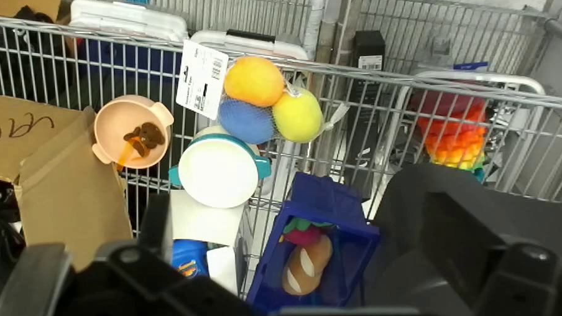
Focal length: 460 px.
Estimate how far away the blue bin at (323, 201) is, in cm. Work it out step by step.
Real size: about 13.4 cm
Edge pixels: (270, 234), (362, 274)
Size in the image = sqrt((362 - 270)^2 + (274 - 234)^2) = 100 px
Distance = focal length * real size / size in the image = 460 * 13.4 / 100 = 61.6 cm
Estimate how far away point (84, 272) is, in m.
0.12
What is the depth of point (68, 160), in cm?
69.1
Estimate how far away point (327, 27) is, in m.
1.12
